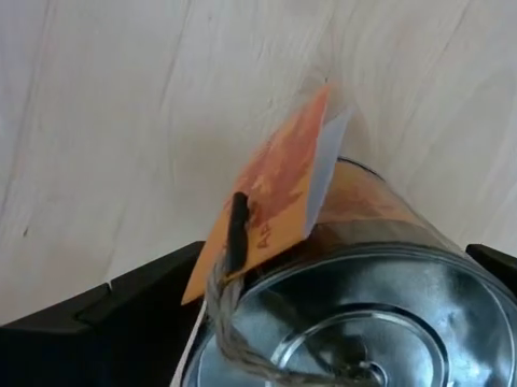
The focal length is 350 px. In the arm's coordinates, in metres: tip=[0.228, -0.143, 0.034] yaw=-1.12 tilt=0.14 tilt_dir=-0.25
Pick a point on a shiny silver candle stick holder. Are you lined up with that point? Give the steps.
Shiny silver candle stick holder: at (388, 290)
Where the gripper would land: (335, 257)
Offset right in the picture ≈ 0.004 m
Offset up in the picture ≈ 0.008 m (as if seen from straight overhead; perspective puts the point's pixel below the landing spot)
Picture right, in the arm's axes = (cos(yaw), sin(yaw)) = (cos(-1.12), sin(-1.12)) = (0.436, -0.900)
Picture up, in the arm's axes = (-sin(yaw), cos(yaw)) = (0.900, 0.436)
Move = offset right × picture right + offset up × picture up = 0.004 × (0.436, -0.900) + 0.008 × (0.900, 0.436) = (0.009, 0.000) m
Target = tip + move = (0.228, -0.143) + (0.009, 0.000) = (0.237, -0.143) m
Distance to move = √(0.009² + 0.000²) = 0.009 m
Lined up (within 0.02 m)? 0.009 < 0.02, so yes
